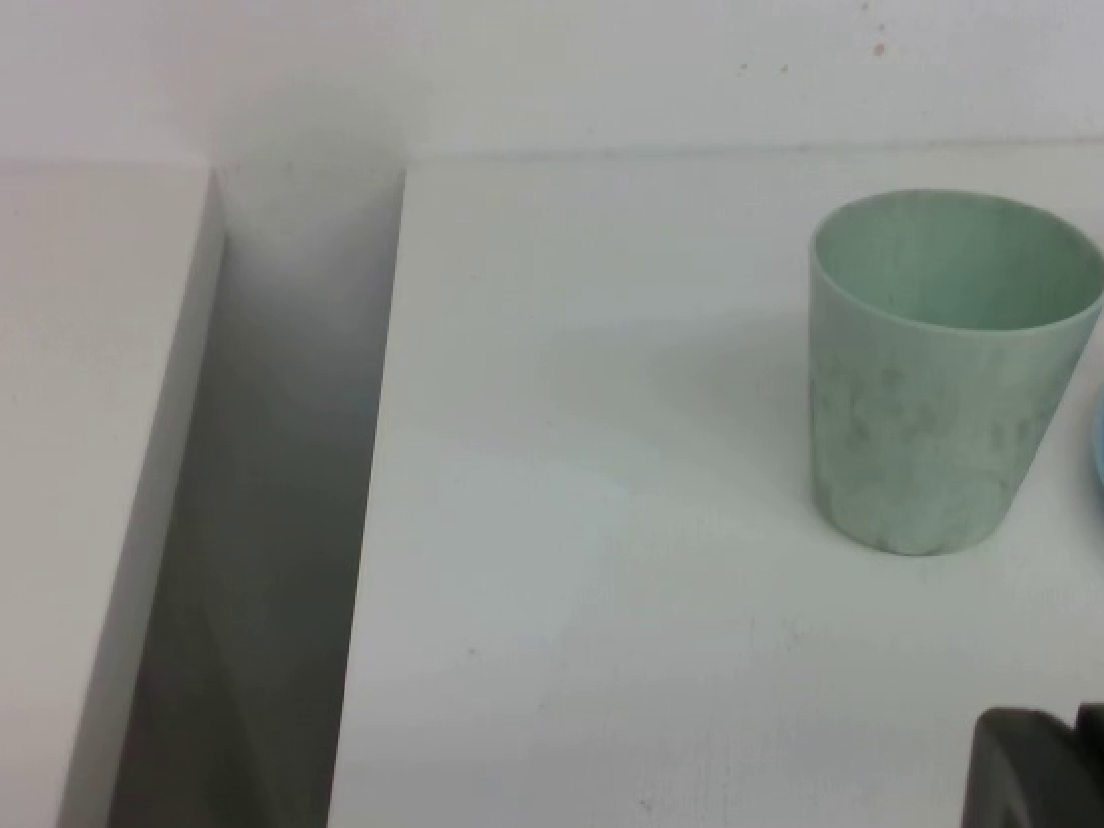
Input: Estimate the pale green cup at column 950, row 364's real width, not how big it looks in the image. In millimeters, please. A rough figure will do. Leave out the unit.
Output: 71
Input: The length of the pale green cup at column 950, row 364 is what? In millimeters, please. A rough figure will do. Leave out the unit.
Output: 109
